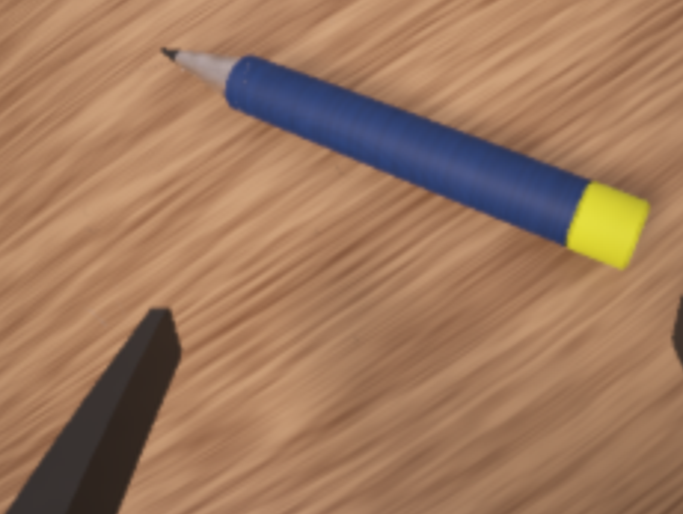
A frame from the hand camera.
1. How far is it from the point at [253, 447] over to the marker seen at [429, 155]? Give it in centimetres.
Best guess: 7.9 centimetres.
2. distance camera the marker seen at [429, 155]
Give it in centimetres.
Around 14.5 centimetres.
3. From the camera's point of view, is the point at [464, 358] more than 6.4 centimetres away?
yes
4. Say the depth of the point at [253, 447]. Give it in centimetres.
I'd say 15.1 centimetres.
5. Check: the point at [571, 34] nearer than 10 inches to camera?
yes
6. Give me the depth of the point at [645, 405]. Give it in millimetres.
129 millimetres.
